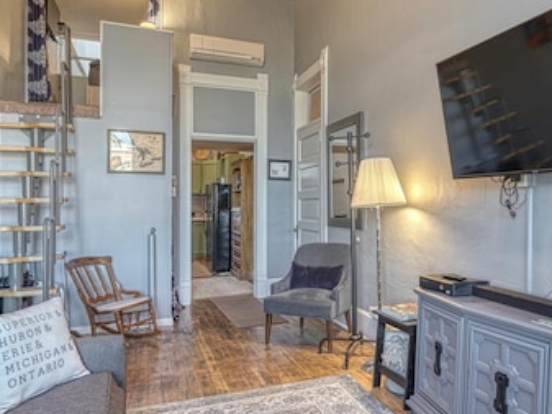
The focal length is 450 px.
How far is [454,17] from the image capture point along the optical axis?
277 cm

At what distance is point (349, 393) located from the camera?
272 centimetres

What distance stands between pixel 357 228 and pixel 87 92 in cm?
458

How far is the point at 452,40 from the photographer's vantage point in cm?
277

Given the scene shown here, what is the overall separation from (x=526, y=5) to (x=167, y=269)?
3.80 m

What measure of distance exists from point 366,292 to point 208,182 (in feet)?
23.7

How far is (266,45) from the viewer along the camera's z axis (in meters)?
5.82

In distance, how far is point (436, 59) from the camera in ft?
9.63

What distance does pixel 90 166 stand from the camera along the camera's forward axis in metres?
4.48

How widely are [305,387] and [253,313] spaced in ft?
7.09

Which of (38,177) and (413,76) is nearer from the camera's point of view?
(413,76)

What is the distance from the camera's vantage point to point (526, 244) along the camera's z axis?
214 centimetres

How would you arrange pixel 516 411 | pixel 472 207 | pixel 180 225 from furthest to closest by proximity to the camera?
1. pixel 180 225
2. pixel 472 207
3. pixel 516 411

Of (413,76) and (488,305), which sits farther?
(413,76)

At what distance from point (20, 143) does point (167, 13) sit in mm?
2354

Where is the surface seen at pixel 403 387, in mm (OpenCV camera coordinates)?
(766, 1073, 2528)

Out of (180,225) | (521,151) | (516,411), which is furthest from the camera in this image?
(180,225)

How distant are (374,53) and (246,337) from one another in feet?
8.97

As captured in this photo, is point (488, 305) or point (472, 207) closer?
point (488, 305)

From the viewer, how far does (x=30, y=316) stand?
6.36ft

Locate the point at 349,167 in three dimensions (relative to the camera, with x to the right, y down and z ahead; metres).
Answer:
(0.70, -0.36, 4.13)

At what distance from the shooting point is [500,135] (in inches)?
83.1

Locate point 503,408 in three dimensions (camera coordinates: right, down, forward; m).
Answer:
(0.96, 0.84, 1.73)
